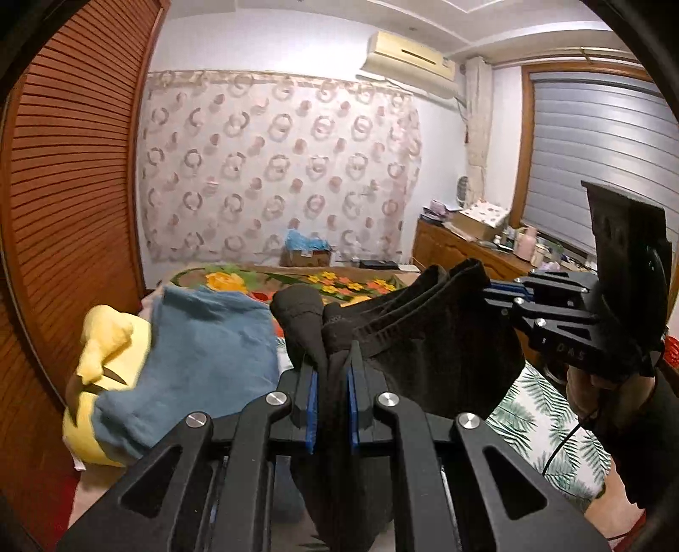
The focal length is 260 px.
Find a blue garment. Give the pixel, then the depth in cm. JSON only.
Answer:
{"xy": [204, 340], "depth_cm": 22.1}

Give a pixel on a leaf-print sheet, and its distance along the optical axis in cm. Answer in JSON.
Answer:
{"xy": [539, 416], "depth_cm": 29.9}

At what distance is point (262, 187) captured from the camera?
179.1cm

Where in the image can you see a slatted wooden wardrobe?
[64, 191]

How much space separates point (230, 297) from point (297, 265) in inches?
63.06

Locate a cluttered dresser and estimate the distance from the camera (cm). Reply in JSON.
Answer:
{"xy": [458, 246], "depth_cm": 179.3}

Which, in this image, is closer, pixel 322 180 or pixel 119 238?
pixel 119 238

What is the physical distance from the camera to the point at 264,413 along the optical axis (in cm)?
6.8

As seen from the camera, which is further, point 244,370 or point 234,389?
point 244,370

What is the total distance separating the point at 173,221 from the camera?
1.690m

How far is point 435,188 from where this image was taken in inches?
84.54

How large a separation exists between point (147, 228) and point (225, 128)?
0.964 meters

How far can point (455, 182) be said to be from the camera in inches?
85.18

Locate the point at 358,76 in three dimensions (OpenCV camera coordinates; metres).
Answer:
(0.197, -1.644, 1.581)

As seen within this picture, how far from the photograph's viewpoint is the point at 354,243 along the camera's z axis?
84.55 inches

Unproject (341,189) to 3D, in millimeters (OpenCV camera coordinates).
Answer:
(66, -748, 1952)

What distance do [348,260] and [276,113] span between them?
131.8 centimetres

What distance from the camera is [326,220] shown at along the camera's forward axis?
202.4 cm

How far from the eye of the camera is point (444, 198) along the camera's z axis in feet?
7.227

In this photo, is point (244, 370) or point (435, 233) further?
point (435, 233)

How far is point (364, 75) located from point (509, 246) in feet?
5.688
